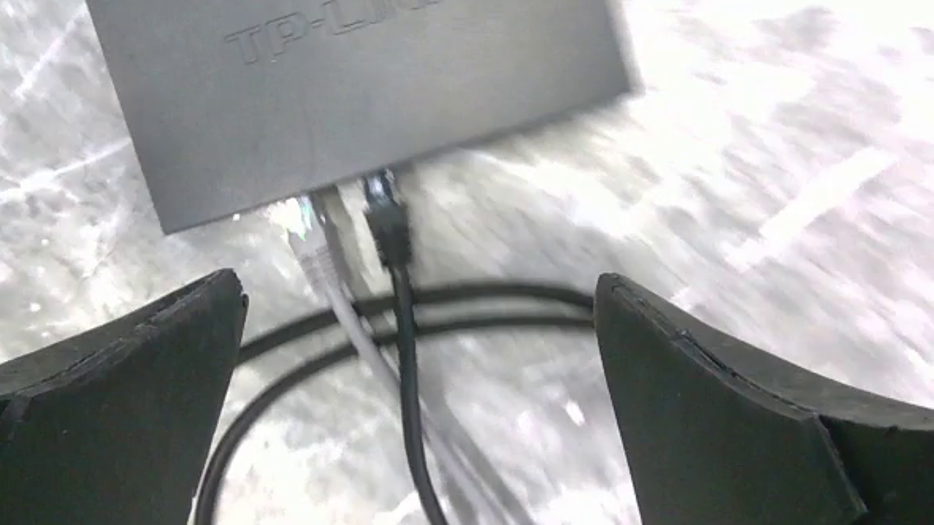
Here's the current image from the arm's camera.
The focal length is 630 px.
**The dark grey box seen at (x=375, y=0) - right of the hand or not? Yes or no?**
no

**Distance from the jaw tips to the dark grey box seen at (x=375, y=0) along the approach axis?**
approximately 9.0 cm

